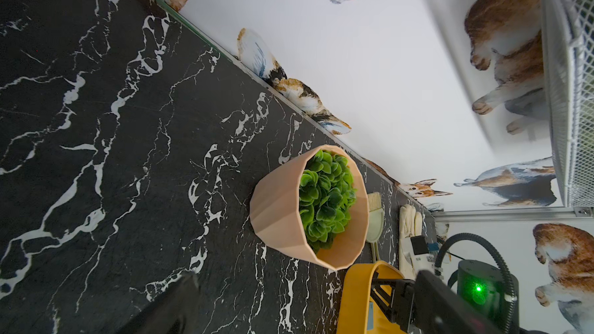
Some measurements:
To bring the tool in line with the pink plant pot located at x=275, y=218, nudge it left.
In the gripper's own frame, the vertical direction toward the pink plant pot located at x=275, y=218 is down.
